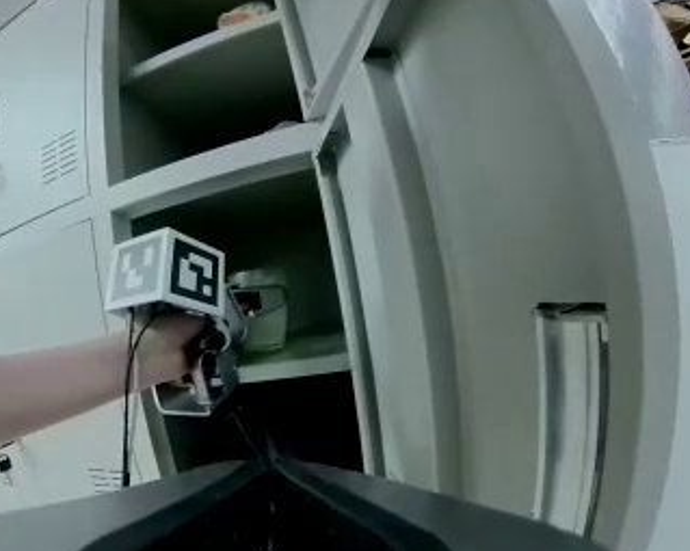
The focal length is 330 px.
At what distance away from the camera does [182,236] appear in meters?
0.248

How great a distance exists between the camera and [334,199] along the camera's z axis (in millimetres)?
302

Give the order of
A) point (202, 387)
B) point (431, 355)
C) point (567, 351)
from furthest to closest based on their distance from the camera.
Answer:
point (202, 387) → point (431, 355) → point (567, 351)

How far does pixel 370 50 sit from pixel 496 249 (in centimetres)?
13.0

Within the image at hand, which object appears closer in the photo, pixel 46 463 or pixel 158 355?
pixel 158 355

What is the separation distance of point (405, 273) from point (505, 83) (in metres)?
0.105

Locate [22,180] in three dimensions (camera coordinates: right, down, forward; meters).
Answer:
(-0.433, -0.147, 0.310)

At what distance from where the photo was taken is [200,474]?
8.2 centimetres

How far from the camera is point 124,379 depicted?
8.15 inches

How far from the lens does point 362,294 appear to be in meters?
0.296

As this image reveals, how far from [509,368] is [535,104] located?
0.310ft

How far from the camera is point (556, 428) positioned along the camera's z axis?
0.319 ft

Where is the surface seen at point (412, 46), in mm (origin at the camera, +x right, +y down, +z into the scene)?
(38, -114, 151)

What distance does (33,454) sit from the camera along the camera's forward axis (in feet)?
0.953

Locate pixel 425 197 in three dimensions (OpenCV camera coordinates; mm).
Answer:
(41, -40, 169)

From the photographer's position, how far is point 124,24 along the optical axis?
36.5 cm

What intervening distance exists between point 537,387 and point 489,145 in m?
0.088

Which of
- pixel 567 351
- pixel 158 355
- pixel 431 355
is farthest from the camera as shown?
pixel 158 355

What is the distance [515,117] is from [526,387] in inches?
3.70

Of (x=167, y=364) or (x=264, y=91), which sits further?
(x=264, y=91)

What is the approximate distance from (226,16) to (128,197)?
1.142 feet

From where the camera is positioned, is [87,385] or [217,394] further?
[217,394]

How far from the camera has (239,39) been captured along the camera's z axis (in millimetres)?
379
